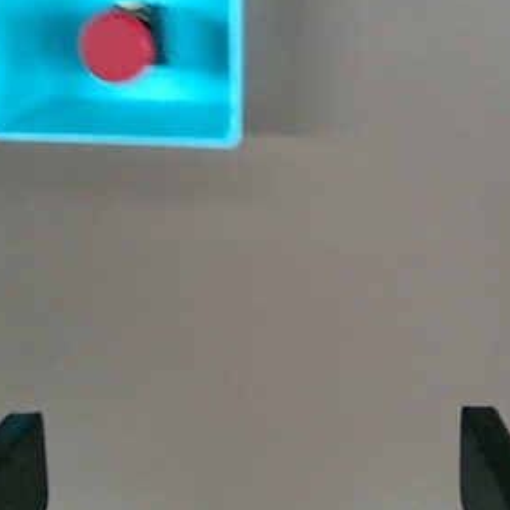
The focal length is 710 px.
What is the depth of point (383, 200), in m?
0.469
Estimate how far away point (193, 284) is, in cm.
49.3
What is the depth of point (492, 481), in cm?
12.2
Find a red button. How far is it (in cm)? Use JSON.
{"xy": [117, 44], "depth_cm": 36.7}
